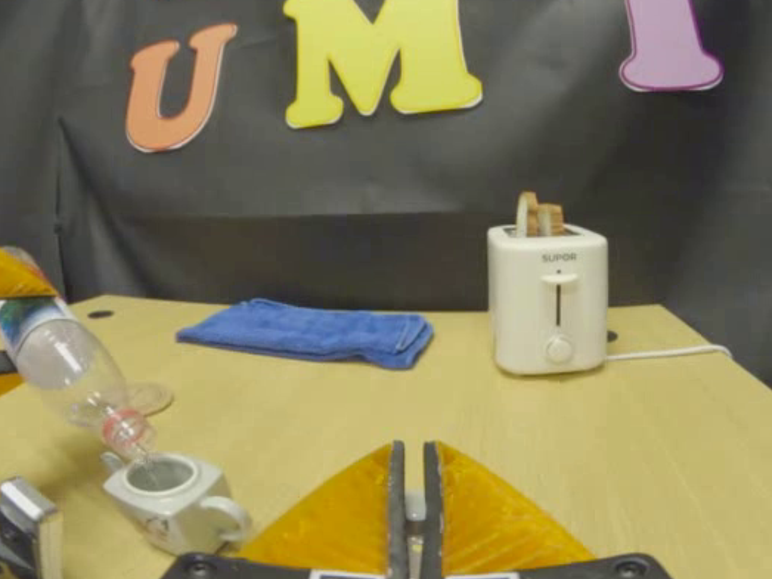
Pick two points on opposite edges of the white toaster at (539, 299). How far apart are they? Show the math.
True size ≈ 12.7 cm
Edge pixels: (489, 299), (607, 299)
Apparent size = 607 − 489 = 118 px
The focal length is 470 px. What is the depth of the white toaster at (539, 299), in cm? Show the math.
Depth = focal length × true size ÷ apparent size = 470 × 12.7 ÷ 118 = 50.6 cm
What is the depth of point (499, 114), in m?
0.678
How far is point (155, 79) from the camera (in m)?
0.920
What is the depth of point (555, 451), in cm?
32.4
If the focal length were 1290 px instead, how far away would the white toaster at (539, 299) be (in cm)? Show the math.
Depth = focal length × true size ÷ apparent size = 1290 × 12.7 ÷ 118 = 138.8 cm
